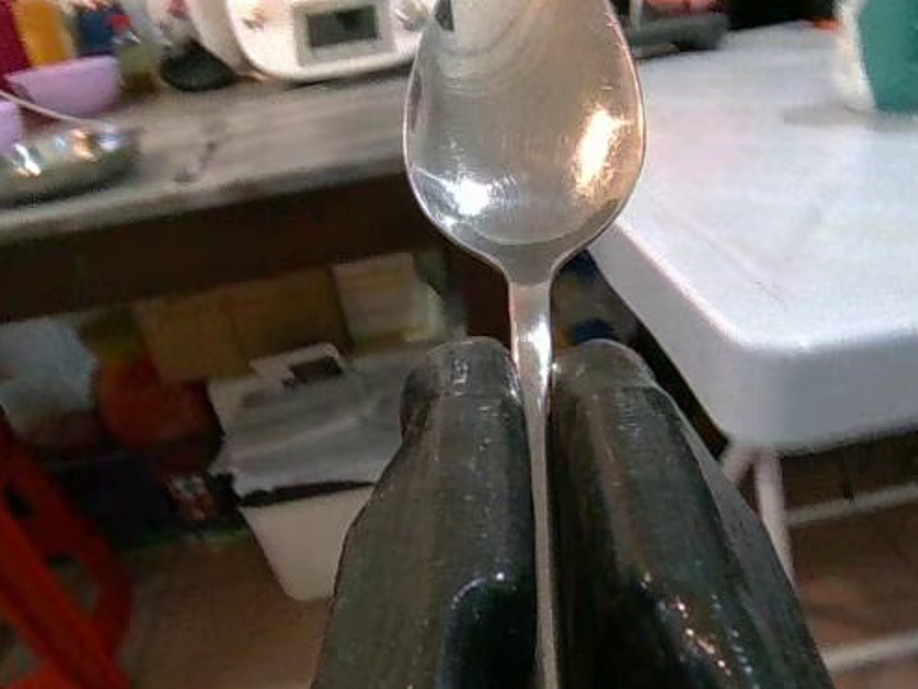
**Question:** distance the purple bowl at (80, 88) and the spoon at (521, 106)
**Answer:** 1.074 metres

**Question:** Out of the purple bowl at (80, 88) and the spoon, which one is the farther away?
**Answer:** the purple bowl

**Question:** How far should the jaws open to grab the purple bowl at (80, 88)?
**Answer:** 0.063 metres

